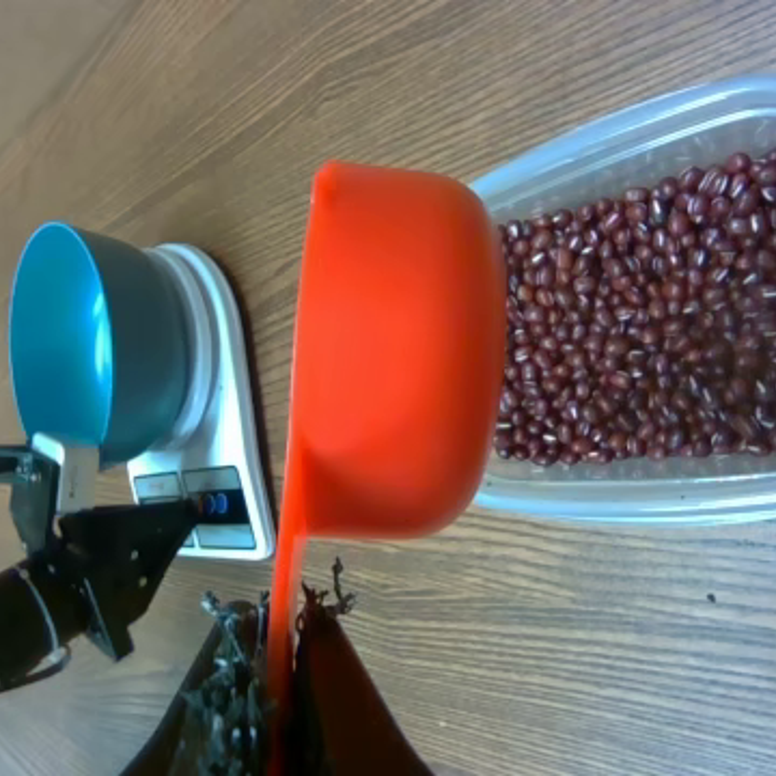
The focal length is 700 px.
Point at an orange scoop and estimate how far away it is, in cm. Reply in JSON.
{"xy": [399, 294], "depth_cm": 8.8}
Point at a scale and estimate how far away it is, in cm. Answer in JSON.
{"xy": [203, 464], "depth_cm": 46.8}
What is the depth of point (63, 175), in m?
0.672
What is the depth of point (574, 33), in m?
0.287
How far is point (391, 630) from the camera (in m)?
0.378
